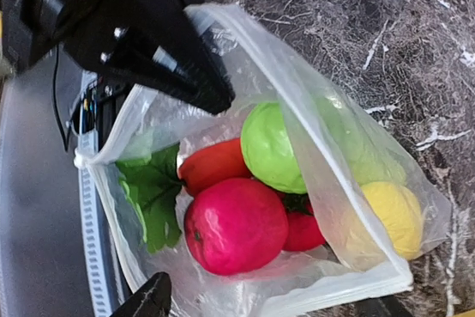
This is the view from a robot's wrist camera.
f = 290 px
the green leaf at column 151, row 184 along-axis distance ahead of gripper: 9.1 centimetres.
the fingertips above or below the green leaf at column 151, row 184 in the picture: Below.
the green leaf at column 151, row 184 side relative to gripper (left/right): Left.
